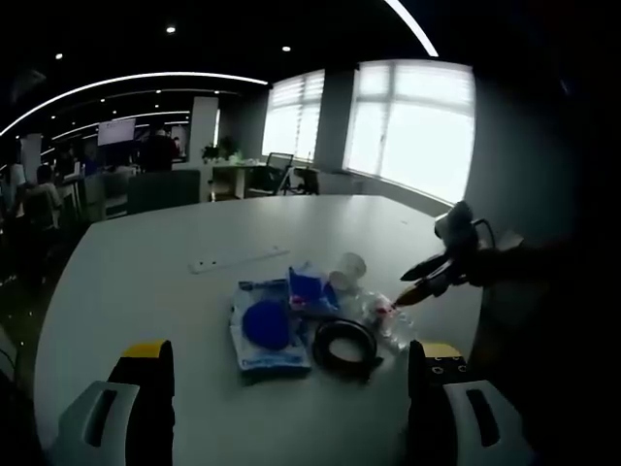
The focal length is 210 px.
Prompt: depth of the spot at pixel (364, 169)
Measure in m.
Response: About 2.69 m.

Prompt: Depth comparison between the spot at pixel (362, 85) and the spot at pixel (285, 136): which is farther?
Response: The spot at pixel (285, 136).

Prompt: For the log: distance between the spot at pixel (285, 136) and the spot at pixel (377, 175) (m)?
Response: About 2.20 m apart.

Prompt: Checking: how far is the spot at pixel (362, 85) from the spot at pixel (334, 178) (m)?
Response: I'd say 1.71 m.

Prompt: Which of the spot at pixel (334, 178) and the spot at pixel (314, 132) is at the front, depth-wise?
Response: The spot at pixel (334, 178) is closer to the camera.

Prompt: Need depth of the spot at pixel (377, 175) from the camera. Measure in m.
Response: I'd say 2.54 m.

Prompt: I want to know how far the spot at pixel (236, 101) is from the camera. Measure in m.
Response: It's roughly 4.54 m from the lens.

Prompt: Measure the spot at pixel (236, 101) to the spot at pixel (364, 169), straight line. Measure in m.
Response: The distance is about 4.41 m.

